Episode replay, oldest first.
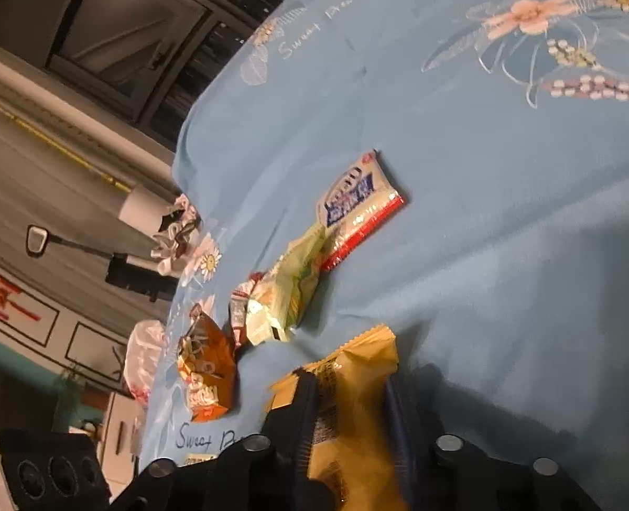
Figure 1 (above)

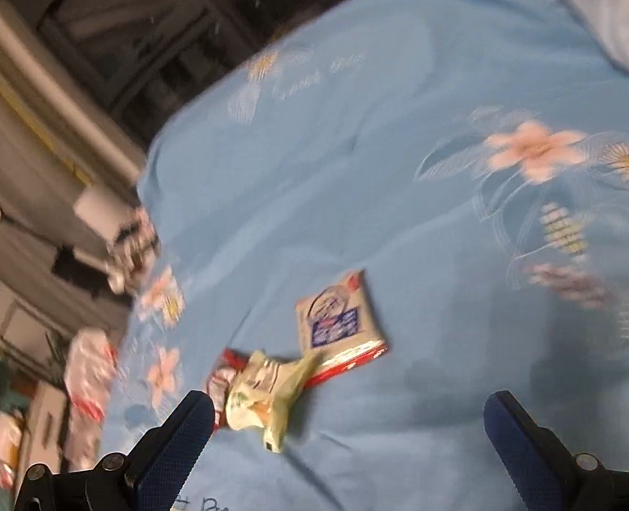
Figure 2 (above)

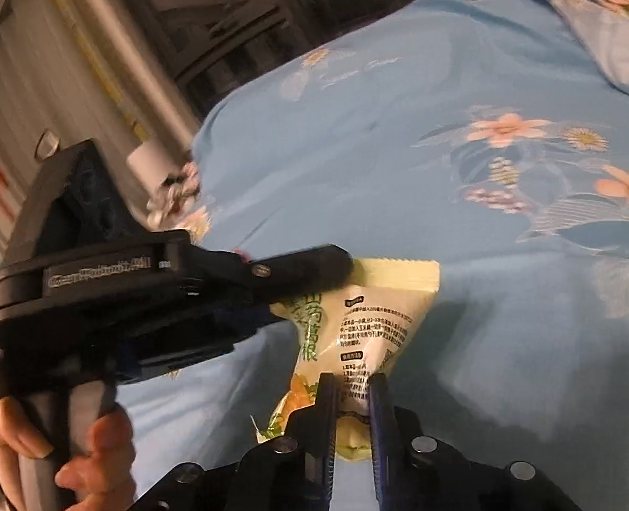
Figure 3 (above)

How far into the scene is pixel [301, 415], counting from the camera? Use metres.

0.092

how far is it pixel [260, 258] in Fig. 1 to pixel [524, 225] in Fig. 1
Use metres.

0.258

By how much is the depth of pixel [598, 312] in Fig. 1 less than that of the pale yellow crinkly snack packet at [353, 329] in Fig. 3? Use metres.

0.052

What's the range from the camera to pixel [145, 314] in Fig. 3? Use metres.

0.101

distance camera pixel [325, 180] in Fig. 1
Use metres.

0.302

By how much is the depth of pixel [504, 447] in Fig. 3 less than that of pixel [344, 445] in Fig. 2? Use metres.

0.085

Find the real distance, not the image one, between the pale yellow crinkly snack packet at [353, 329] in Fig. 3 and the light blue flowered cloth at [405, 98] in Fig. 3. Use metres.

0.532

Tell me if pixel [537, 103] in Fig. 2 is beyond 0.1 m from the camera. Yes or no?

yes

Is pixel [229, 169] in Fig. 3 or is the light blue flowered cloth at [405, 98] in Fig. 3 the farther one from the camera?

pixel [229, 169] in Fig. 3

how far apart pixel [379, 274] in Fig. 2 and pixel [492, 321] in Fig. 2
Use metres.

0.108

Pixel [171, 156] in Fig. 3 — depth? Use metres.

1.241

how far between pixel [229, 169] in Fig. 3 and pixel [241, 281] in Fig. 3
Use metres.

0.684

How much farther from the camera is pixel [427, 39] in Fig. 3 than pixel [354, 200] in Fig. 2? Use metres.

0.124

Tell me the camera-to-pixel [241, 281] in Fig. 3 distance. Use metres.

0.110

